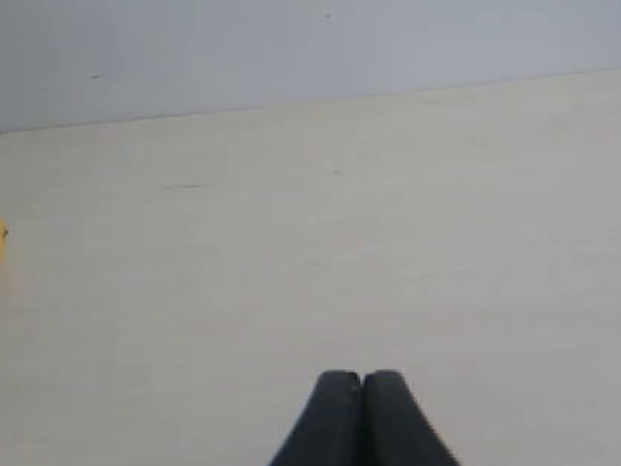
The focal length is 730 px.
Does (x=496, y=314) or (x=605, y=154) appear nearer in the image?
(x=496, y=314)

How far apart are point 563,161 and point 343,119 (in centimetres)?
19.4

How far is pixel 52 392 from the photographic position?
389 millimetres

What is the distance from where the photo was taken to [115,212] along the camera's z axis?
539mm

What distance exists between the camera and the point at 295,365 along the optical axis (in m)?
0.388

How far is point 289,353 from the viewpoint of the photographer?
39.6 centimetres

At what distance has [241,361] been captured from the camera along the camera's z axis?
0.396 meters

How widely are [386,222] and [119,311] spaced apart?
0.179 m

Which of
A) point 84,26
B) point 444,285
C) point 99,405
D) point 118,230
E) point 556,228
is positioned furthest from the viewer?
point 84,26

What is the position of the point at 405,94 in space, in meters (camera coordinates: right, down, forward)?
(0.088, -0.129, 0.675)

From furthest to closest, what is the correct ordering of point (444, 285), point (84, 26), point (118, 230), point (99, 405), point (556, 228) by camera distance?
point (84, 26) → point (118, 230) → point (556, 228) → point (444, 285) → point (99, 405)

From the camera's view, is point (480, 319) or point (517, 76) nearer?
point (480, 319)

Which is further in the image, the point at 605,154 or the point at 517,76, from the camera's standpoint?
the point at 517,76

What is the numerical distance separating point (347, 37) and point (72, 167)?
0.257 metres

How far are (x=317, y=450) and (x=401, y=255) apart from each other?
375mm

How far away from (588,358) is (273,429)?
16.4cm

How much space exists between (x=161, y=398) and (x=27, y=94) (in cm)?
38.8

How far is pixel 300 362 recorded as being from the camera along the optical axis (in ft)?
1.278

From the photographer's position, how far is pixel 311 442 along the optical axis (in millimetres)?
92

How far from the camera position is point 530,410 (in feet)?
1.135

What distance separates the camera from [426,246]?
46.6 cm

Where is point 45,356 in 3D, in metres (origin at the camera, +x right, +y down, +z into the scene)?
(-0.144, 0.067, 0.413)

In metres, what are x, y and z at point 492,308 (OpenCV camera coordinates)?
(0.102, 0.043, 0.410)
